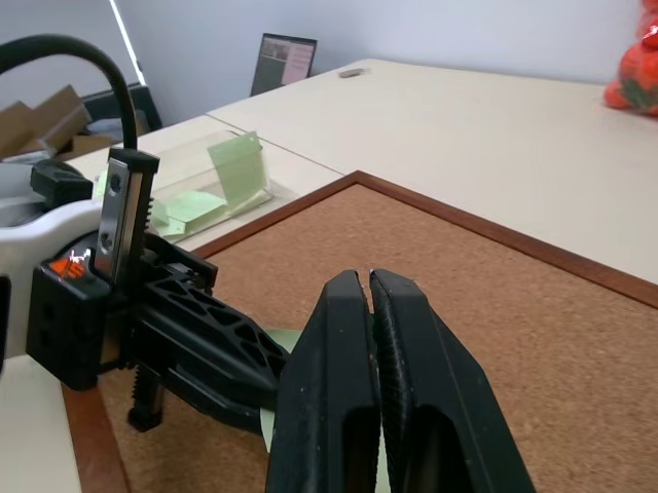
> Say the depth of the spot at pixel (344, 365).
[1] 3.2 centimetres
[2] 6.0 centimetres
2
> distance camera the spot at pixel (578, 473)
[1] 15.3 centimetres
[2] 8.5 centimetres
1
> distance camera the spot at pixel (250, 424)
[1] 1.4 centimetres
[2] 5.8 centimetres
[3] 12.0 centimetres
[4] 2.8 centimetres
3
